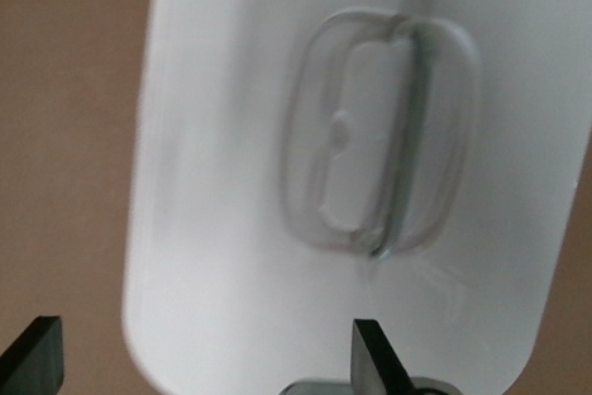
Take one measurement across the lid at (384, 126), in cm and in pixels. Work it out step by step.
Real span ≈ 23.2 cm
Edge pixels: (139, 96), (584, 152)
Span in pixels = √((584 - 139)² + (152 - 96)²) = 449 px
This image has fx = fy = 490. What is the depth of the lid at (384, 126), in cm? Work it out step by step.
Distance from the camera = focal length · real span / span in pixels = 490 · 23.2 / 449 = 25.3 cm
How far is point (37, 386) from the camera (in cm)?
13.1
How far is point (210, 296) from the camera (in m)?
0.252
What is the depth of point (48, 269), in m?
0.383
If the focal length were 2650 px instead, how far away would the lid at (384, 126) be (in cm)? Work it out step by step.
Distance from the camera = focal length · real span / span in pixels = 2650 · 23.2 / 449 = 136.9 cm
